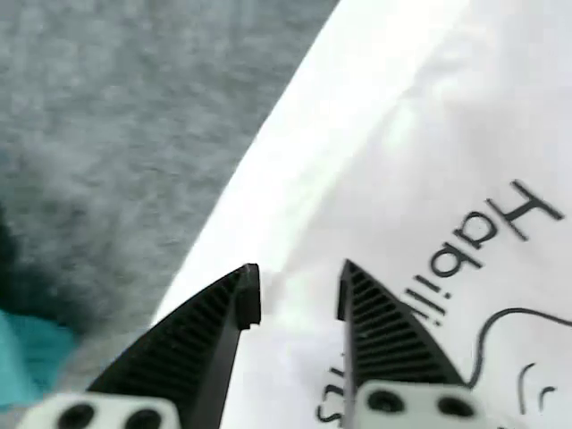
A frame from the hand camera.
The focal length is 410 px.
Report the point-to-point distance between the grey desk seen at (108,134) and the white shirt seen at (429,134). Reply in plain English.
The actual distance between the grey desk seen at (108,134) and the white shirt seen at (429,134) is close to 0.111 metres.

At what distance from the camera does the white shirt seen at (429,134) appear? Reply in plain English.
In this image, the depth of the white shirt seen at (429,134) is roughly 0.141 metres.

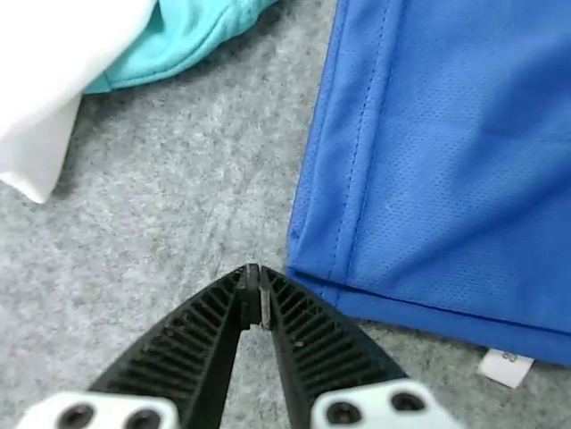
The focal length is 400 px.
Report the point-to-point distance between the point at (316,153) and the blue shirt seen at (446,161). Reply in plain English.
The actual distance between the point at (316,153) and the blue shirt seen at (446,161) is close to 0.041 metres.

At what distance from the camera does the blue shirt seen at (446,161) appear? Reply in plain English.
In this image, the depth of the blue shirt seen at (446,161) is roughly 0.128 metres.

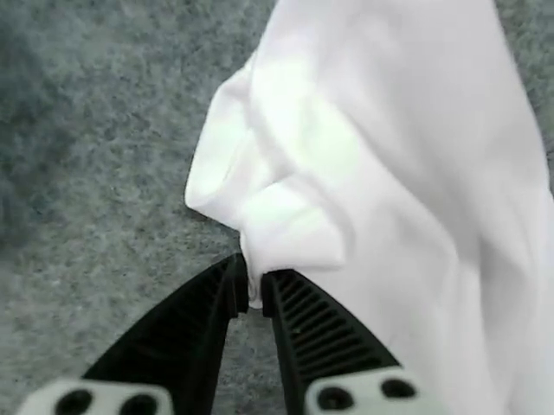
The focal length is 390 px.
Report the point-to-point distance between the white shirt seen at (381,173) and the point at (74,94). Reply in plain English.
The actual distance between the white shirt seen at (381,173) and the point at (74,94) is close to 0.101 metres.

At what distance from the camera does the point at (549,52) appear? Reply in plain English.
In this image, the depth of the point at (549,52) is roughly 0.134 metres.

